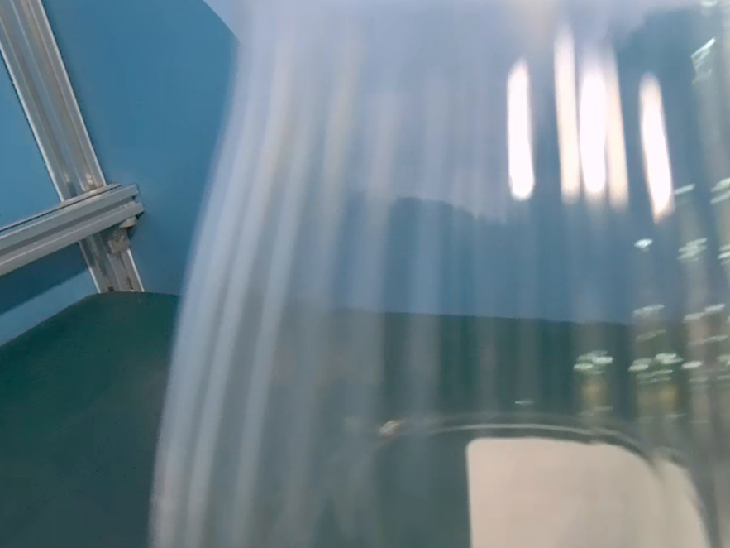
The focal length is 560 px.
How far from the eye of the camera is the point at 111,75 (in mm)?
666

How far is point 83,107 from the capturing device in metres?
0.691

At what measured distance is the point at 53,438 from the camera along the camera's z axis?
1.512 feet

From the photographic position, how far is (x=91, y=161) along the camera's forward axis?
705mm

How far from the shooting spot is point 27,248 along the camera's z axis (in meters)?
0.625

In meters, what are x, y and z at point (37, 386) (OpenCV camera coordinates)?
(-0.250, 0.090, 0.530)

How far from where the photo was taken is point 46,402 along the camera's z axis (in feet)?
1.655

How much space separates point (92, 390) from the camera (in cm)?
51.3

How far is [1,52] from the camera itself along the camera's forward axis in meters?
0.649

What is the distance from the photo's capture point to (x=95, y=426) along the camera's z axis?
46.8 cm

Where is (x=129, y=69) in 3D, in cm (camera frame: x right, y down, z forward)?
(-21.0, -17.6, 65.7)
